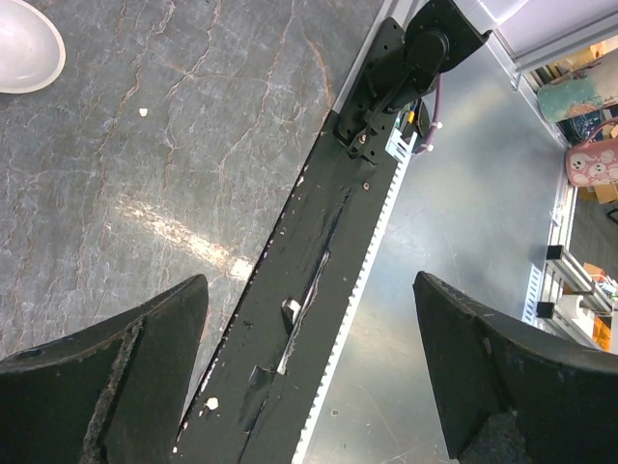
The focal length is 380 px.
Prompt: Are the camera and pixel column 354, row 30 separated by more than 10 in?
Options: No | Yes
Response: Yes

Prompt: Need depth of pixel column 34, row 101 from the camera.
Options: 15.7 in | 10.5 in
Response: 10.5 in

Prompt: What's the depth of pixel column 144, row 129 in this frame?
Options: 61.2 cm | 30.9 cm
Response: 30.9 cm

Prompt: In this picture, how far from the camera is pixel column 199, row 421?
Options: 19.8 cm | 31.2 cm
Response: 31.2 cm

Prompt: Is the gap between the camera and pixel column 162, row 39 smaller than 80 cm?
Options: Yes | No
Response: Yes

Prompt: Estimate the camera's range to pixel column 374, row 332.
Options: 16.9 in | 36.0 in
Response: 16.9 in

